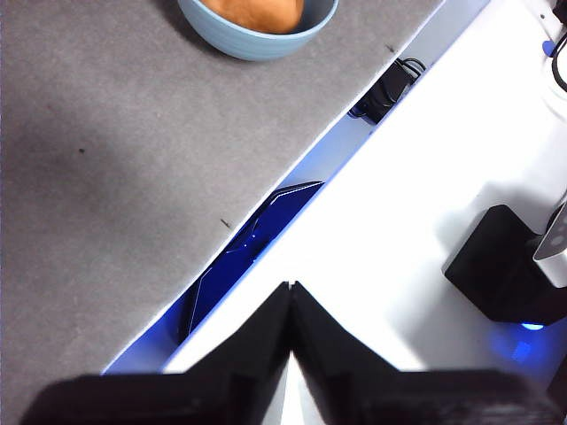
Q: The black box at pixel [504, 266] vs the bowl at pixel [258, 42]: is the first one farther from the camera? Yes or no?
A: Yes
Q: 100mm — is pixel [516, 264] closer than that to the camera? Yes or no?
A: No
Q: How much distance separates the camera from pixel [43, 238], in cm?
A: Around 25.8cm
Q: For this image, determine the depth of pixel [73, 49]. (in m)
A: Around 0.281m
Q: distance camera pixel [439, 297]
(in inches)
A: Around 13.2in
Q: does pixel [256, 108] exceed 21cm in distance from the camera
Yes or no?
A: Yes
